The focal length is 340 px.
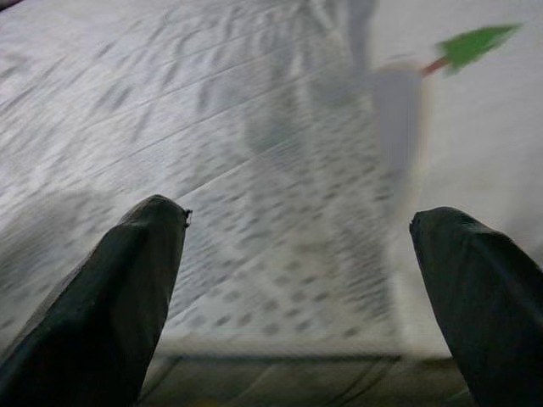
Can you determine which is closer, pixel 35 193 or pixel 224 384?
pixel 224 384

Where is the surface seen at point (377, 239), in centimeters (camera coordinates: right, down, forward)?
(9.0, 3.4, 29.8)

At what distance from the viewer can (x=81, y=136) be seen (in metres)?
0.439

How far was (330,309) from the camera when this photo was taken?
0.829 feet

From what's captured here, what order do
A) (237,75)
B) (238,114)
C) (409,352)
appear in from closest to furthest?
1. (409,352)
2. (238,114)
3. (237,75)

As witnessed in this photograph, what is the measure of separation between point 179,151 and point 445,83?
0.280 m

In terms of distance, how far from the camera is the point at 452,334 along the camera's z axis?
8.3 cm

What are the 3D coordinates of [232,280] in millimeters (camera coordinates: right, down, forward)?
(-32, 63, 274)

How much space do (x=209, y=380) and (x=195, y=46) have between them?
57.9cm

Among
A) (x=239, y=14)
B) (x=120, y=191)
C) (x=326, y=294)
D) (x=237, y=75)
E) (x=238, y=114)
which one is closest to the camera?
(x=326, y=294)

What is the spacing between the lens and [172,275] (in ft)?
0.306

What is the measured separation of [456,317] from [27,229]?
1.214 ft

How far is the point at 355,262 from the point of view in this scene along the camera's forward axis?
281 millimetres

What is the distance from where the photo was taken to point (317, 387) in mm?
234

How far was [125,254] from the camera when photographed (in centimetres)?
6.7

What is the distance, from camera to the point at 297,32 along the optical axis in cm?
65.4

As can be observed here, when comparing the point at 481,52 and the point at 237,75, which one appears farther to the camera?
the point at 237,75

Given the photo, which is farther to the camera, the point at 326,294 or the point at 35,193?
the point at 35,193

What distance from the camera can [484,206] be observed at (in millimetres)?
198

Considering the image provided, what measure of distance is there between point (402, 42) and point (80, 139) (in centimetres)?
38.5

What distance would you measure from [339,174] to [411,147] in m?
0.112

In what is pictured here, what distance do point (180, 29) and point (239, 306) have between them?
0.643m

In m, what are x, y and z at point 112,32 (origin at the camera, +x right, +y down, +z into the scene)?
(-0.335, -0.352, 0.722)
